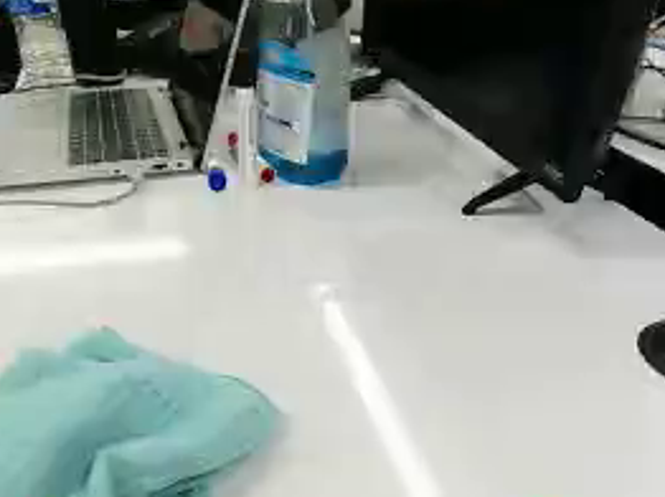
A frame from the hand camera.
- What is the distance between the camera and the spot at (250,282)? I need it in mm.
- The depth is 459 millimetres.
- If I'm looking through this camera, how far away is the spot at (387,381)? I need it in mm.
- It's 360 millimetres away.
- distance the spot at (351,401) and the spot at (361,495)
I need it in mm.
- Best guess: 71 millimetres.
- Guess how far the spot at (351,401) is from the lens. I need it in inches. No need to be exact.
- Depth: 13 inches.
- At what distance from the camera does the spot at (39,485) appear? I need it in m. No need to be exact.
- It's roughly 0.22 metres from the lens.
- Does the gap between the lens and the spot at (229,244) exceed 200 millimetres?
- Yes
